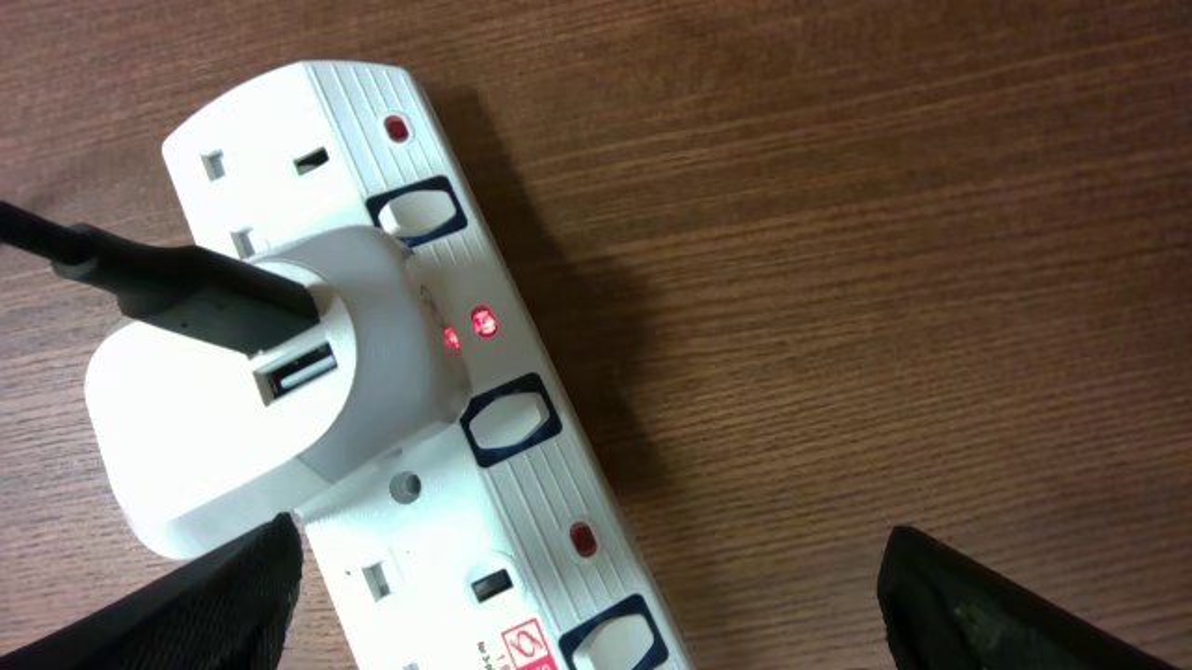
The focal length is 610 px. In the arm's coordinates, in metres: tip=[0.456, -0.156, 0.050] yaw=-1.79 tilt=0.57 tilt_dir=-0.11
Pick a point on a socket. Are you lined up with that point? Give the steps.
Socket: at (522, 466)
Where the gripper would land: (602, 514)
Gap right in the picture: about -0.018 m
Gap up in the picture: about 0.010 m
Picture right, in the arm's axes = (cos(yaw), sin(yaw)) = (cos(-1.79), sin(-1.79)) = (-0.217, -0.976)
Picture up, in the arm's axes = (-sin(yaw), cos(yaw)) = (0.976, -0.217)
Move = gap right * picture right + gap up * picture up = -0.018 * (-0.217, -0.976) + 0.010 * (0.976, -0.217) = (0.014, 0.015) m
Goal = tip + move = (0.456, -0.156) + (0.014, 0.015) = (0.470, -0.141) m
Distance to move = sqrt(0.014^2 + 0.015^2) = 0.021 m
Lined up (within 0.02 m)? 0.021 >= 0.02, so no
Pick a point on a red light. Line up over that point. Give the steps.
Red light: at (485, 321)
Where the gripper would land: (602, 514)
Gap right in the picture: about -0.027 m
Gap up in the picture: about 0.043 m
Picture right, in the arm's axes = (cos(yaw), sin(yaw)) = (cos(-1.79), sin(-1.79)) = (-0.217, -0.976)
Picture up, in the arm's axes = (-sin(yaw), cos(yaw)) = (0.976, -0.217)
Move = gap right * picture right + gap up * picture up = -0.027 * (-0.217, -0.976) + 0.043 * (0.976, -0.217) = (0.048, 0.017) m
Goal = tip + move = (0.456, -0.156) + (0.048, 0.017) = (0.504, -0.139) m
Distance to move = sqrt(0.048^2 + 0.017^2) = 0.051 m
Lined up already (within 0.02 m)? 0.051 >= 0.02, so no
